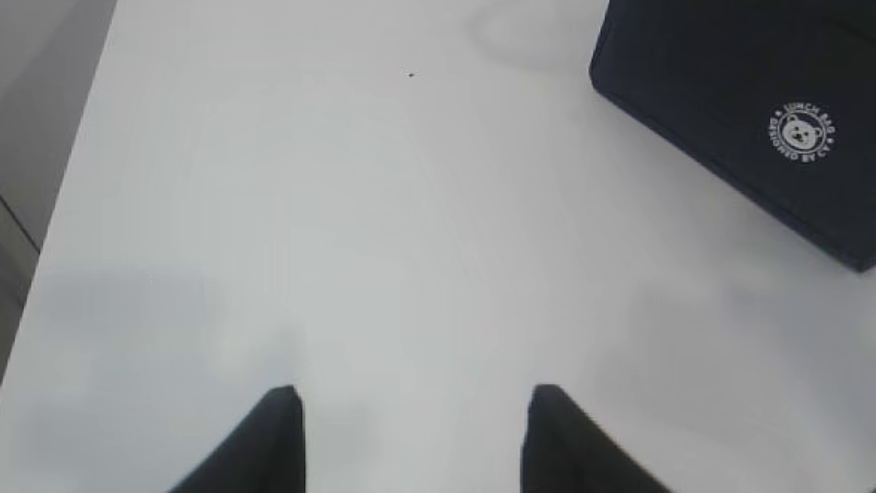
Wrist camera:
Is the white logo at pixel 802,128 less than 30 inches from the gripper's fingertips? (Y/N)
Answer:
Y
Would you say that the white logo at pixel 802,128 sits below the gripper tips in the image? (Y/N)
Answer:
N
